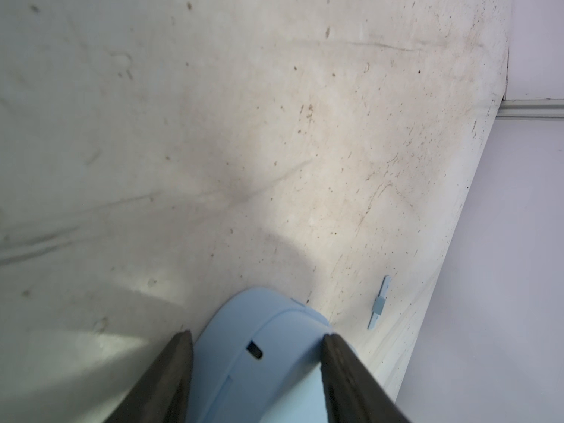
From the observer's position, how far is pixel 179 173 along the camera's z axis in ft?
0.254

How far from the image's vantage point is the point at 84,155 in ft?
0.190

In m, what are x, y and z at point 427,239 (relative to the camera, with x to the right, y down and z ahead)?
(0.208, 0.037, 0.386)

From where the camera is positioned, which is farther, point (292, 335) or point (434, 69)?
point (434, 69)

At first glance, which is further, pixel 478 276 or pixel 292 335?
pixel 478 276

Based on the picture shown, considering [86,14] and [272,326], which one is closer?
[86,14]

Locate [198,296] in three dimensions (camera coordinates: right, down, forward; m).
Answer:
(-0.033, 0.031, 0.097)

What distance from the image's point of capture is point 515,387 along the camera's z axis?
514 millimetres

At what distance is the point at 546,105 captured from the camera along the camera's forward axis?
56.5cm

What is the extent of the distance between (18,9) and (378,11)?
0.502 ft

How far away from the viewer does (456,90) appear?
0.968ft

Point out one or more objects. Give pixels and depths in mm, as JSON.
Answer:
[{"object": "flat light-blue plastic cover", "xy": [379, 303], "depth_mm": 272}]

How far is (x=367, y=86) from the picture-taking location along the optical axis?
150 mm

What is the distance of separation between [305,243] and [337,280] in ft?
0.201

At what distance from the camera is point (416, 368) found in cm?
60.0

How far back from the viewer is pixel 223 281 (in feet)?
0.343

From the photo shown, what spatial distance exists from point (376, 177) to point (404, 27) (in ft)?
0.297

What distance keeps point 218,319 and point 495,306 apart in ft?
2.129
